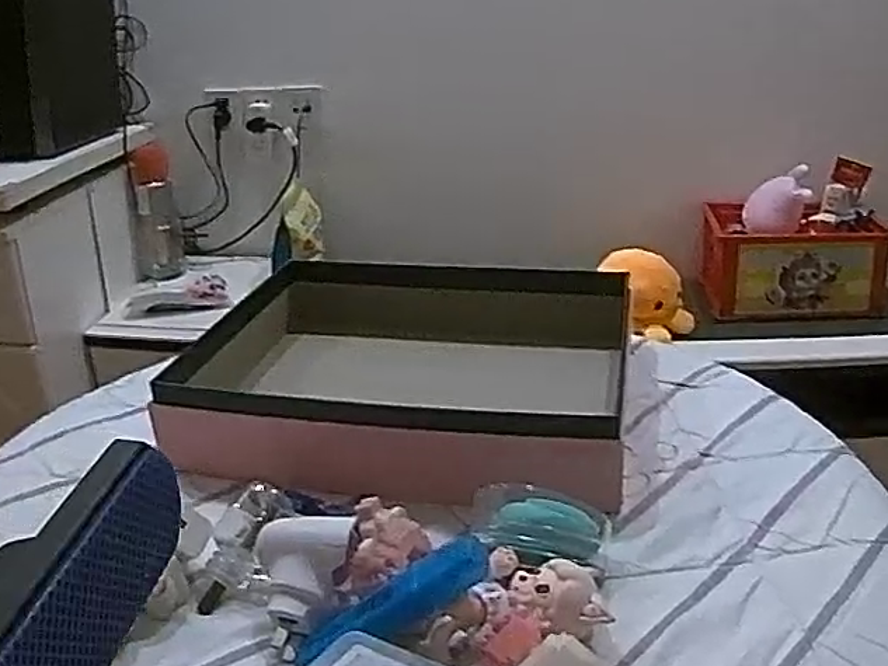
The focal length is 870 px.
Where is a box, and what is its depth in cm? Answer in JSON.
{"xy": [399, 382], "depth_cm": 60.6}
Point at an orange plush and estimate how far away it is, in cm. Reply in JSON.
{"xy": [657, 293], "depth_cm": 140.7}
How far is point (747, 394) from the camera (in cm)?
57.8
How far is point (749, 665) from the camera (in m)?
0.33
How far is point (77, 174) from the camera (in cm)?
135.2
